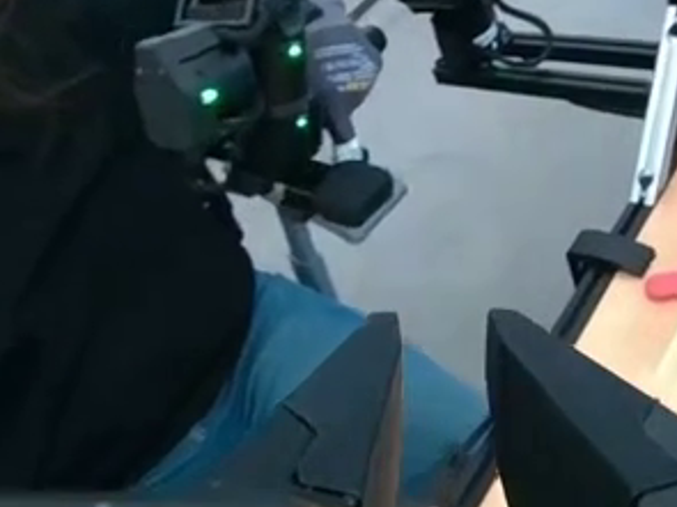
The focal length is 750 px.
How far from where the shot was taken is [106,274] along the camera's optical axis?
73.2 centimetres

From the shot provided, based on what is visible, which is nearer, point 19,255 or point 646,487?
point 646,487

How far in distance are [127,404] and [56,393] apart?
76mm

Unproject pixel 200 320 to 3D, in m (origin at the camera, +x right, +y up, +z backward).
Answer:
(-0.149, -0.072, -0.831)

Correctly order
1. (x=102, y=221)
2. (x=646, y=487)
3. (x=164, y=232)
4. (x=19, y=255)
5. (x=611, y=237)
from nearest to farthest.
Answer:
1. (x=646, y=487)
2. (x=611, y=237)
3. (x=19, y=255)
4. (x=102, y=221)
5. (x=164, y=232)

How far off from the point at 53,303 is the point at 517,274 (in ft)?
3.606

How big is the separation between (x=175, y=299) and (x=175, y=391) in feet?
0.316

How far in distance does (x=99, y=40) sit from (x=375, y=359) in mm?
689

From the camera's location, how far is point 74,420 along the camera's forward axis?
0.720 m

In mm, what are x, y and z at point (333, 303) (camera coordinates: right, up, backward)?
(-5, -66, -998)

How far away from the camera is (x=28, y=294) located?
67.1 cm

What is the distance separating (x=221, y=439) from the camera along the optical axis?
0.881 metres

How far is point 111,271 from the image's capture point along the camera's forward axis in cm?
73.7

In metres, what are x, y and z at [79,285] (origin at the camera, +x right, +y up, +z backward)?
(-0.240, -0.029, -0.710)

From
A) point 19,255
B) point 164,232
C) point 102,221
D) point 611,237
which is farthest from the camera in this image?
point 164,232

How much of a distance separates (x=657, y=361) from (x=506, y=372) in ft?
1.391

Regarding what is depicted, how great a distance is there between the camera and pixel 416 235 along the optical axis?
1.780m

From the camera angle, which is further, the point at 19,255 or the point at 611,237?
the point at 19,255

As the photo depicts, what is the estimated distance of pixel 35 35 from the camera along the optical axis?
681 mm

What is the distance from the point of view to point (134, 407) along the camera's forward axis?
0.759 m

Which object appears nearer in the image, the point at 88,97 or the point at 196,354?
the point at 88,97

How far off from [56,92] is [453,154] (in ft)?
4.534

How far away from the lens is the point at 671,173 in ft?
1.886
